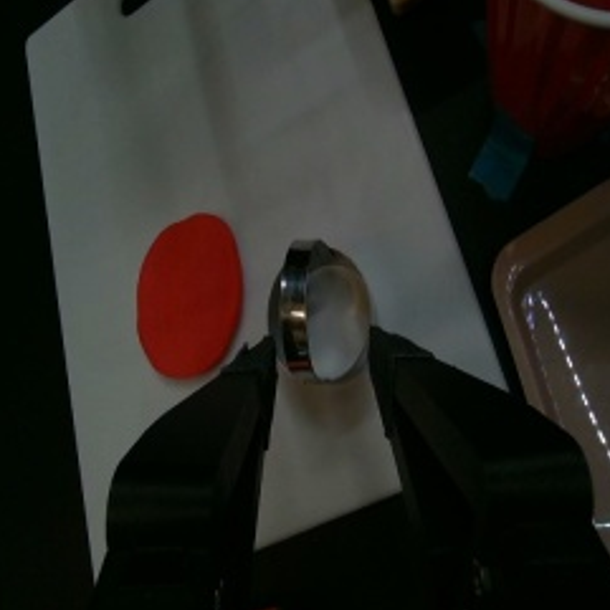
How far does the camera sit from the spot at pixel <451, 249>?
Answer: Around 209 mm.
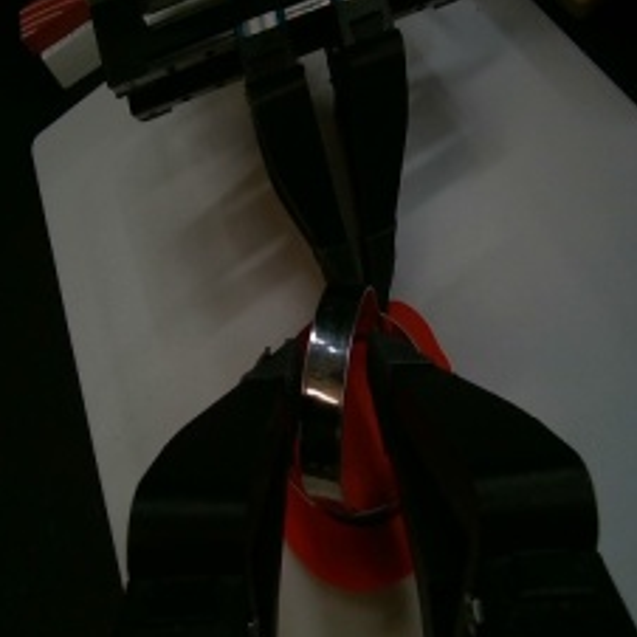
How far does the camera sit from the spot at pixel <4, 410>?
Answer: Around 213 mm.
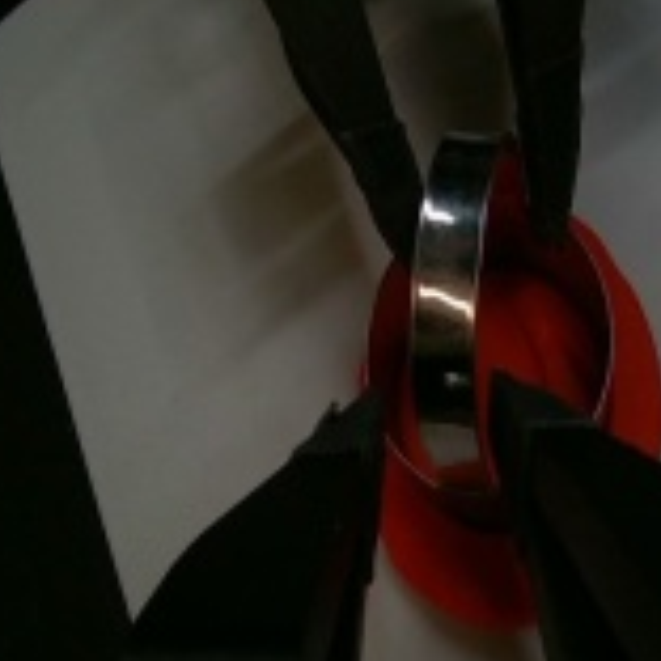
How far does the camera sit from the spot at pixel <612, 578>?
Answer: Around 84 mm.
